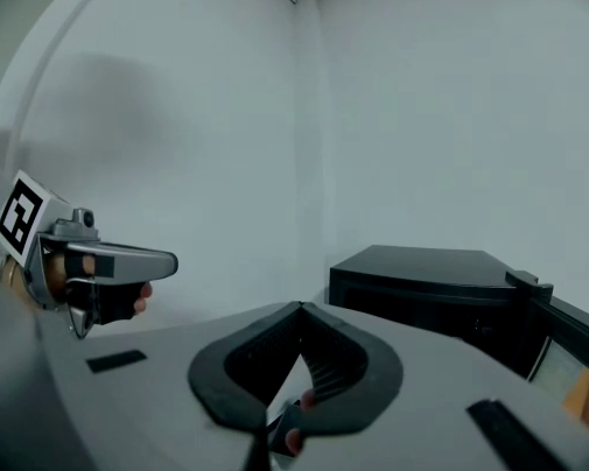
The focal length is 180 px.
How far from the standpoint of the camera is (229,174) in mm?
520

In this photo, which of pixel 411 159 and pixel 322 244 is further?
pixel 322 244

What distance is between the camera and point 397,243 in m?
0.57

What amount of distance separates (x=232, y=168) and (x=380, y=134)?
0.55 meters

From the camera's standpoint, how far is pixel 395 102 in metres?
0.48

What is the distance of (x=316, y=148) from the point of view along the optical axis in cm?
66.8

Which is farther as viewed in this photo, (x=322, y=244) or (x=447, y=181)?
(x=322, y=244)

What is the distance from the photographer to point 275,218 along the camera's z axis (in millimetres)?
691

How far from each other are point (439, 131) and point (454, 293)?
0.53m

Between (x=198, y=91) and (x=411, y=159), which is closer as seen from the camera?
(x=198, y=91)

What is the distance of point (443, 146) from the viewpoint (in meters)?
0.42

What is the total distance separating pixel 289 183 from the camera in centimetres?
73.5

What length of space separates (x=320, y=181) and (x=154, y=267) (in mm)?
632

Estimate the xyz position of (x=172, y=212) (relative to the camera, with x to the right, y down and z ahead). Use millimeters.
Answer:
(-320, -53, 404)

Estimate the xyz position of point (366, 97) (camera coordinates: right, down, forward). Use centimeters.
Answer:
(29.0, -55.5, 54.7)

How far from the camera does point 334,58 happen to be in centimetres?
59.5

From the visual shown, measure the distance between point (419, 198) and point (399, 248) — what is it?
0.604 feet

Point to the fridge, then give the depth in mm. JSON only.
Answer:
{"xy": [432, 275], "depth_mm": 261}
